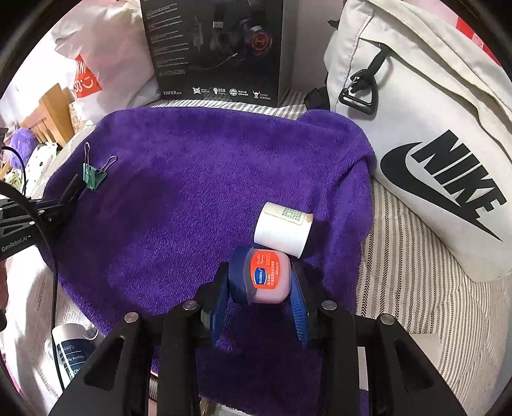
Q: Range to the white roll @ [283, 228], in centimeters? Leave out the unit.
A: 11.4
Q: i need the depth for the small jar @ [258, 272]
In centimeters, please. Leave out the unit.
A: 10.7
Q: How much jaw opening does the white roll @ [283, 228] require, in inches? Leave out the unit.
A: 1.2
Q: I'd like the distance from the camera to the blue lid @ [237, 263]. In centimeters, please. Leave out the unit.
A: 10.9
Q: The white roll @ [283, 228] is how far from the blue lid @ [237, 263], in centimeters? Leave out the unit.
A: 3.3
